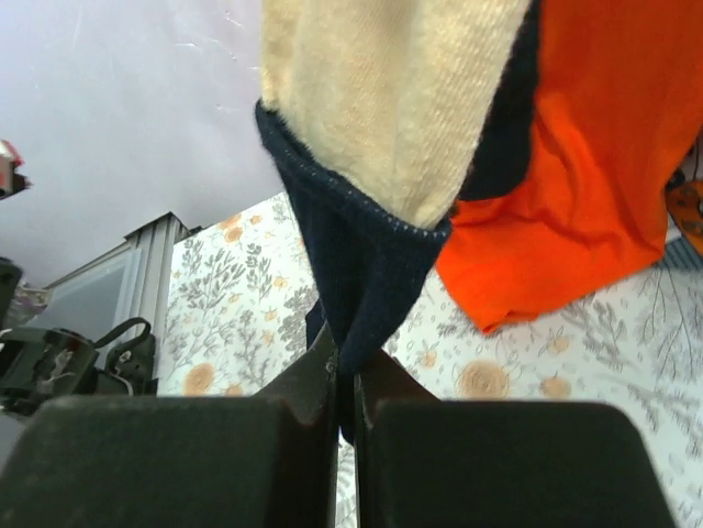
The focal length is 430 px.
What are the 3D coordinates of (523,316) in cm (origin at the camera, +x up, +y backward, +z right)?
(-4.0, -36.1, 14.4)

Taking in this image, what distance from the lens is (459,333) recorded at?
1.276 feet

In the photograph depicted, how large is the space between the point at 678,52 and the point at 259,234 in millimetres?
472

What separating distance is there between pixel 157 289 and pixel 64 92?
27.6cm

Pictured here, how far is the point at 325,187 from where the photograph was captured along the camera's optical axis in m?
0.069

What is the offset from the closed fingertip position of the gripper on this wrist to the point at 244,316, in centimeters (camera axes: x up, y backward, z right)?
(-3.6, -35.7, -12.5)

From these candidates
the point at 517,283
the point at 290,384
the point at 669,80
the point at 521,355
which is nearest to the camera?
the point at 290,384

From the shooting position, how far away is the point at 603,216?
0.372 meters

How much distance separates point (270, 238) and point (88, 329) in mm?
304

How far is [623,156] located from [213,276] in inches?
18.60

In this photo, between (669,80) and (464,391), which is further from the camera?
(464,391)

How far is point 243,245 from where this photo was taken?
23.24 inches

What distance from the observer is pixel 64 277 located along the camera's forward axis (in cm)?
73.5

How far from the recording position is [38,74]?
1.709 feet

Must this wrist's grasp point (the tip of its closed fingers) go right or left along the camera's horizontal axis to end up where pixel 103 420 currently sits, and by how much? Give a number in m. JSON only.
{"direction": "left", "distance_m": 0.018}

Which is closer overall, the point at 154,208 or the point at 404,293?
the point at 404,293

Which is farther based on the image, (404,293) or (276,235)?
(276,235)

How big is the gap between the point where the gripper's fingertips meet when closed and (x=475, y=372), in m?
0.247

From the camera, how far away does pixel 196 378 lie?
47.8 centimetres

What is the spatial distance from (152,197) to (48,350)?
0.337 m

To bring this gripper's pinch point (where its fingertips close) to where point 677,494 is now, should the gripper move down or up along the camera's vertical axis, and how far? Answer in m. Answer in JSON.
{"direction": "down", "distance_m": 0.122}

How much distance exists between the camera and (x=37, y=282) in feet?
2.417

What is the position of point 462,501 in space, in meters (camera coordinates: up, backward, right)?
(-0.016, -0.030, 0.008)

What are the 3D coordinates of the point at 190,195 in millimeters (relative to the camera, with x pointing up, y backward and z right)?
(116, -678, -254)

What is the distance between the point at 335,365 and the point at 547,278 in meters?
0.335

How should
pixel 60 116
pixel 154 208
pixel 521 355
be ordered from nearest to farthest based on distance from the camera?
1. pixel 521 355
2. pixel 60 116
3. pixel 154 208

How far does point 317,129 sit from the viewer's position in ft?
0.233
